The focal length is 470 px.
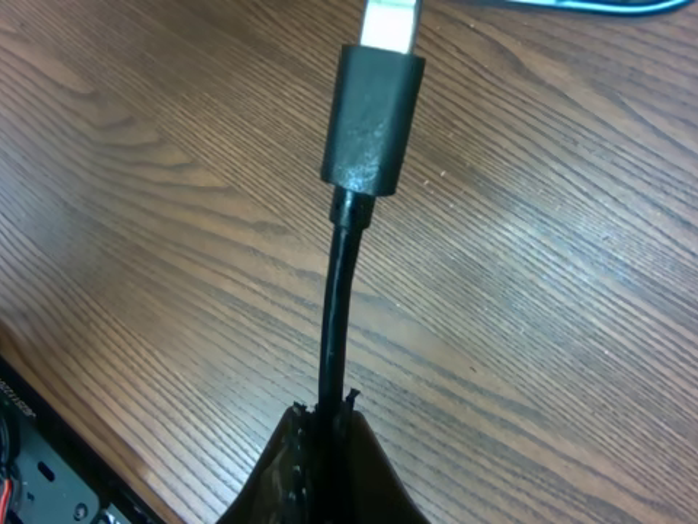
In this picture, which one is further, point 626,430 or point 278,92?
point 278,92

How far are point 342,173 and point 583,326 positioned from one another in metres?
0.221

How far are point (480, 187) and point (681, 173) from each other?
0.100 m

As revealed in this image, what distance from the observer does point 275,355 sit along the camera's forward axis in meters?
0.294

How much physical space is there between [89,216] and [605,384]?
0.345 m

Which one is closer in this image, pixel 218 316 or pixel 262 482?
pixel 262 482

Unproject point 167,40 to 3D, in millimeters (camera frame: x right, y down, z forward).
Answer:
(-127, -155, 324)

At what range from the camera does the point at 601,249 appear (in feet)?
0.833

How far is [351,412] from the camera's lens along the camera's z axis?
0.291ft

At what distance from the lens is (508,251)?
10.42 inches

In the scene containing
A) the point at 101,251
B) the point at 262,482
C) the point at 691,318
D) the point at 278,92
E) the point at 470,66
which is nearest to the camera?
the point at 262,482

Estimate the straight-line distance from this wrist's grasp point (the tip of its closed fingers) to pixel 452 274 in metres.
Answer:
0.189

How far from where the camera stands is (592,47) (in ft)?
0.851

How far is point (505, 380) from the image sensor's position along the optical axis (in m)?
0.262

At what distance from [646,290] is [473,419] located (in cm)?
11.4

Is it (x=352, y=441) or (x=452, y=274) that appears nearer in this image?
(x=352, y=441)

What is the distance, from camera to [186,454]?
30.5 cm

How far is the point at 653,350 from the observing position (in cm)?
24.6

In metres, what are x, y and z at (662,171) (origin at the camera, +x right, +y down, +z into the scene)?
(0.164, -0.047, 0.249)

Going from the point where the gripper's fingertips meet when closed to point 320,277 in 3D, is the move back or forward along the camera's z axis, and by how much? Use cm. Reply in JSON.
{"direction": "forward", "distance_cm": 19.4}

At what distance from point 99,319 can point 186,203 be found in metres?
0.105

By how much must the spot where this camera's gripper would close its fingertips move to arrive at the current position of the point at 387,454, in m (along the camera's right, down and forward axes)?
(0.025, 0.078, 0.180)

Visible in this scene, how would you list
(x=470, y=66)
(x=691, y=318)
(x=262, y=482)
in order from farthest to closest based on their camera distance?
(x=470, y=66)
(x=691, y=318)
(x=262, y=482)

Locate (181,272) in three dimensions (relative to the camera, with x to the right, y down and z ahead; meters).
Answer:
(-0.112, 0.007, 0.312)

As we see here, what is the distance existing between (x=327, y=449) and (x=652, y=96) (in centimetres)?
26.7

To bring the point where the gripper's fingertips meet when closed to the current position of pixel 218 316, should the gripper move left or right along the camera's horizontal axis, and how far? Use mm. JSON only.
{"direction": "left", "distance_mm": 82}

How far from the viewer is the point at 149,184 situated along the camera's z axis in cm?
32.2
